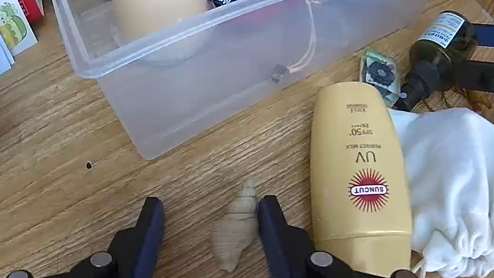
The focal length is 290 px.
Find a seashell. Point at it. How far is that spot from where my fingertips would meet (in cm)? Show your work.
Where the fingertips would meet: pixel (211, 207), depth ~ 13.1 cm
Seashell: pixel (234, 230), depth ~ 11.7 cm
Ahead = object depth - fingertip depth = 11.7 - 13.1 = -1.4 cm
Right of the fingertips ~ 1.0 cm
Down from the fingertips ~ 0.7 cm
Straight-line distance = sqrt(ahead**2 + right**2 + down**2) = sqrt((-1.4)**2 + 1.0**2 + 0.7**2) = 1.9 cm
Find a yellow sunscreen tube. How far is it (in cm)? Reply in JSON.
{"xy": [358, 176], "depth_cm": 10.8}
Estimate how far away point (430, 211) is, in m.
0.09
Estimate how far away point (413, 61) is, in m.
0.15
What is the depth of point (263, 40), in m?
0.11
